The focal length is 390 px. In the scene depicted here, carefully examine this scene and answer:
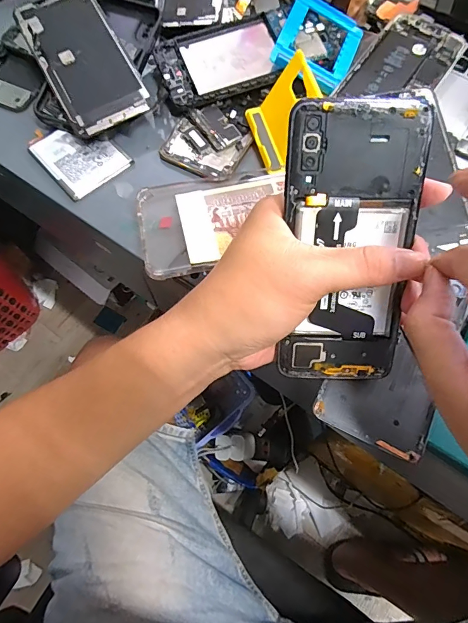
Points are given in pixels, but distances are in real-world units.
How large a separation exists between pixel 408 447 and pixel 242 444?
1.563 ft

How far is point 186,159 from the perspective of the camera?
345 millimetres

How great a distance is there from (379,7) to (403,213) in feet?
1.024

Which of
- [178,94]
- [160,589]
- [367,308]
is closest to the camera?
[367,308]

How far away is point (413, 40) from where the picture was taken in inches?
14.53

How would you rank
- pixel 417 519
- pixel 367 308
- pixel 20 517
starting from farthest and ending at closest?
pixel 417 519 > pixel 20 517 > pixel 367 308

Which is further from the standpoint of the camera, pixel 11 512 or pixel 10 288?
pixel 10 288

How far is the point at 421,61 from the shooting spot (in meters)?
0.362

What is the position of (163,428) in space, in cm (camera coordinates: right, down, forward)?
(-8.8, 14.6, 48.4)

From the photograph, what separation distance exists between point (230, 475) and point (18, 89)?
0.647 m

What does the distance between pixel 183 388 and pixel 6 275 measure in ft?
2.762

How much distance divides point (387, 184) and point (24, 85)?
0.358m

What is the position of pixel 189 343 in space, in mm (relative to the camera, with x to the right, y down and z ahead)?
(-26, 18, 224)

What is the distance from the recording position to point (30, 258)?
3.517 ft

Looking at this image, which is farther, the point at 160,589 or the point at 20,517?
the point at 160,589

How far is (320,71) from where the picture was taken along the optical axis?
1.171ft

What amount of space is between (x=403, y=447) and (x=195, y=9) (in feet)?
1.386

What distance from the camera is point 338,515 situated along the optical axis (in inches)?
35.20

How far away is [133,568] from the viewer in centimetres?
40.8

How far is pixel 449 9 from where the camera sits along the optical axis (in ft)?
1.444

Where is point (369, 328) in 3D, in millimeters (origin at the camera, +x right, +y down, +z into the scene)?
(84, 10, 243)

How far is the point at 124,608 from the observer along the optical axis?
1.296 feet

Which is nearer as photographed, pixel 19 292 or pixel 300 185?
pixel 300 185
